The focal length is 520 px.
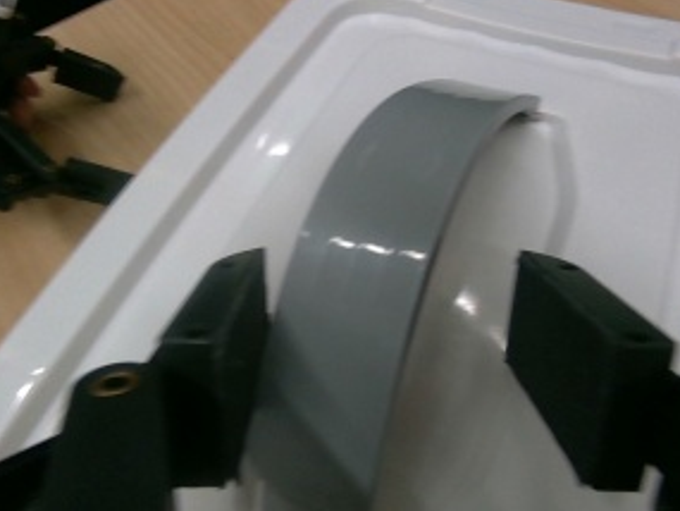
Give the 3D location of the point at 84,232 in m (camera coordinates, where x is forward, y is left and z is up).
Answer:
(0.298, 0.147, 0.013)

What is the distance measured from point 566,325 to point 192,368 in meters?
0.054

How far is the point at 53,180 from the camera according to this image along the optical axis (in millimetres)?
268

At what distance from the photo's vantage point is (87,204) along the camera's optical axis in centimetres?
31.0

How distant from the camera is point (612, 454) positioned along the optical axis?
0.068m

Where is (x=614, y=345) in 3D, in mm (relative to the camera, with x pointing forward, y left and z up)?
(65, -34, -11)

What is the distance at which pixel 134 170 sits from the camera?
325mm

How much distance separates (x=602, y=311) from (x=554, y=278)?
1.2 cm

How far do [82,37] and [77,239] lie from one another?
200 mm

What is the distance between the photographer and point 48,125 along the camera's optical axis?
0.353 metres

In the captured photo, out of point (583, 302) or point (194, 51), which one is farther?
point (194, 51)

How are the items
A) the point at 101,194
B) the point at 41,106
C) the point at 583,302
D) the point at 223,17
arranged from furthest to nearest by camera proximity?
the point at 223,17
the point at 41,106
the point at 101,194
the point at 583,302

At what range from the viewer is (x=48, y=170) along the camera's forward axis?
0.265m

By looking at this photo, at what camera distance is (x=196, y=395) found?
0.069m

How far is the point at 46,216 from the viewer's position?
0.307 m

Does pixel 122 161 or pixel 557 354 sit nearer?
pixel 557 354

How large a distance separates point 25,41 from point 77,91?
60 mm

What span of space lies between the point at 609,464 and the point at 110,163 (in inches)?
13.00

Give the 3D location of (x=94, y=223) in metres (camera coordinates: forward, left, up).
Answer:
(0.302, 0.143, 0.019)

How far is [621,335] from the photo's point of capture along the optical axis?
6.6cm

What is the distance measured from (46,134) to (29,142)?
90 millimetres

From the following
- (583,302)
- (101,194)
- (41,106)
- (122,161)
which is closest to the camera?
(583,302)

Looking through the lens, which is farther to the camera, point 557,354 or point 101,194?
point 101,194
